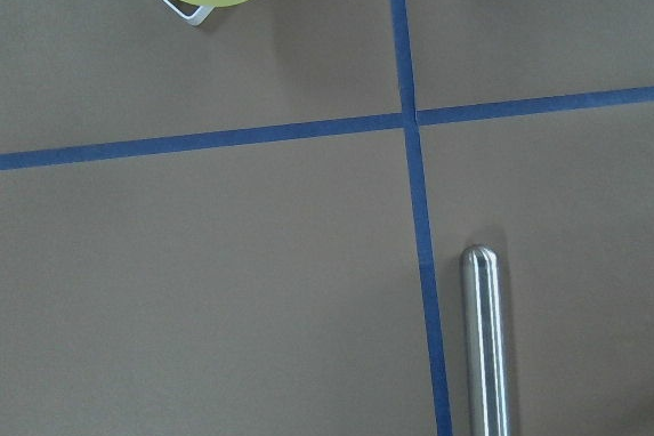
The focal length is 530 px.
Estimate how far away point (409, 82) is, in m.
0.336
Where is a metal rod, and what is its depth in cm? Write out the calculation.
Location: (481, 273)
Edge pixels: (467, 354), (504, 352)
Span in the image = √((504 - 467)² + (354 - 352)²) = 37 px
Actual span ≈ 2.3 cm
Distance = focal length · actual span / span in the image = 530 · 2.3 / 37 = 32.9 cm
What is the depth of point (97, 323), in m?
0.326
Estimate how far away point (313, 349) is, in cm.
33.4
